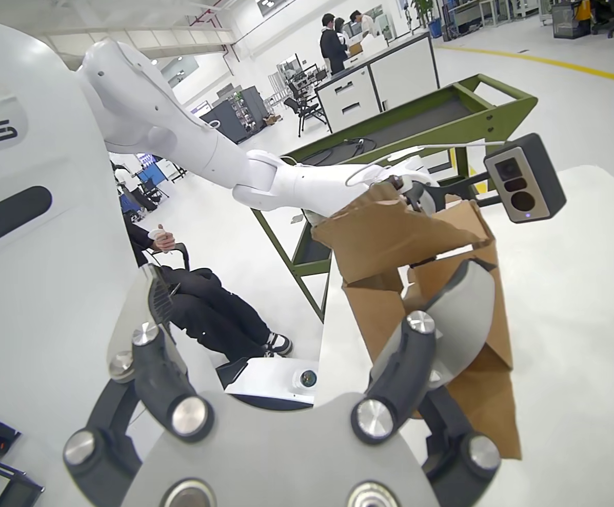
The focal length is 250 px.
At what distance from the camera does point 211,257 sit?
7.253 ft

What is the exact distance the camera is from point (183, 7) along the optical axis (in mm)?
4320

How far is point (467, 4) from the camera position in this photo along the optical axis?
146.70 inches

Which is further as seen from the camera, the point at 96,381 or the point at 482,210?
the point at 482,210

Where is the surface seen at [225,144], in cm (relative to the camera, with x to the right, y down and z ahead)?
(-14.5, -19.4, 42.1)

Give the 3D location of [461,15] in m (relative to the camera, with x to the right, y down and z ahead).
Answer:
(2.711, -4.126, 3.918)

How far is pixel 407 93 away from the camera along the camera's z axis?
1402mm

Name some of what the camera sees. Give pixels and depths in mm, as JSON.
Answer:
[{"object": "carton", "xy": [434, 255], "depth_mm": 120}]

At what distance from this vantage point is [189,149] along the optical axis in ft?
1.244

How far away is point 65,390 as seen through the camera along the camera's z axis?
21.9cm

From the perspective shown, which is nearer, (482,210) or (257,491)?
(257,491)

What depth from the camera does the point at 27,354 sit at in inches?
7.25

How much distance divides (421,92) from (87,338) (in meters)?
1.779

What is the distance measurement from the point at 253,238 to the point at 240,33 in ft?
18.610

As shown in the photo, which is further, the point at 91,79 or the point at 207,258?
the point at 207,258

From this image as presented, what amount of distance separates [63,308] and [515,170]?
1.335 ft

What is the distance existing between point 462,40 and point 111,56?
5.828 meters

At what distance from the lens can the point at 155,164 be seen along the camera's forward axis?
3854 millimetres
